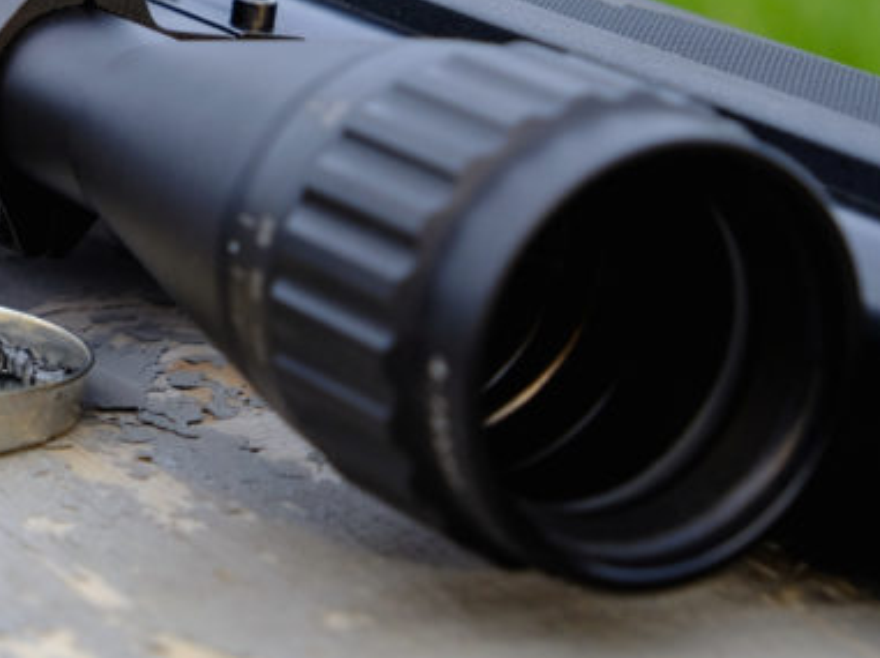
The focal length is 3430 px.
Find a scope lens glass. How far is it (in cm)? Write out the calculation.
Position in the image: (617, 342)
Opposite edges: (553, 504), (682, 162)
Apparent size = √((682 − 553)² + (504 − 162)²) = 366 px
Physical size ≈ 4.6 cm
Distance = focal length × physical size ÷ apparent size = 3430 × 4.6 ÷ 366 = 43.1 cm
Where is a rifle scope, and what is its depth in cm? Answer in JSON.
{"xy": [232, 160], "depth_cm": 41.5}
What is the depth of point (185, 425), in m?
0.482
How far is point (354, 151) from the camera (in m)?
0.398
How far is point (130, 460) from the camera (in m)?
0.467
